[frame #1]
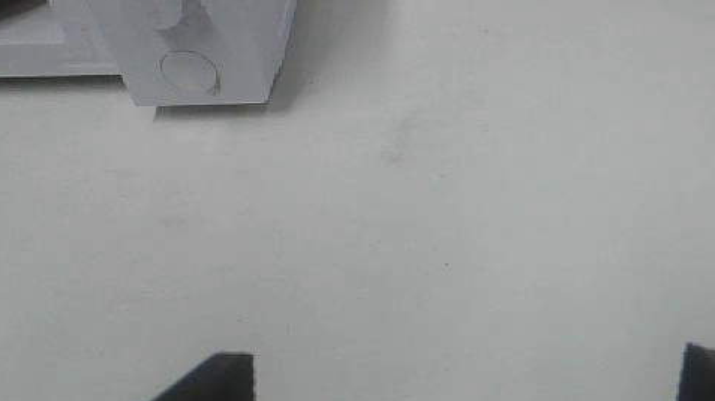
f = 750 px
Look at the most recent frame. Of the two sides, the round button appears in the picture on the left.
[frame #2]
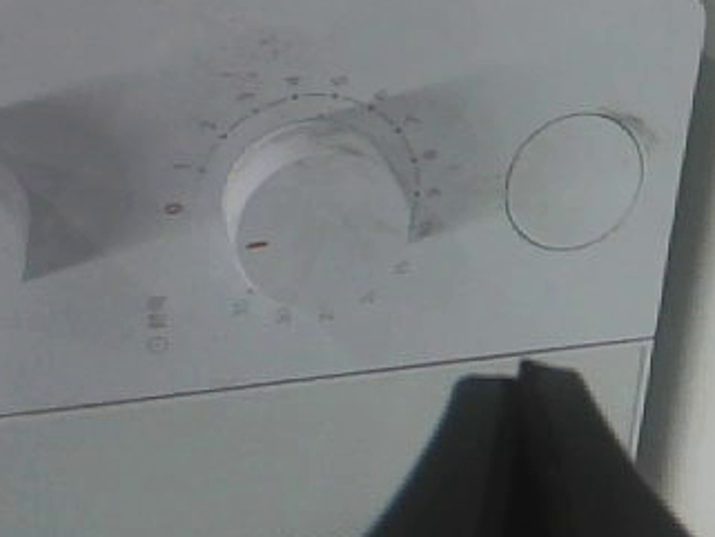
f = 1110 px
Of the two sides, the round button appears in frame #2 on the right.
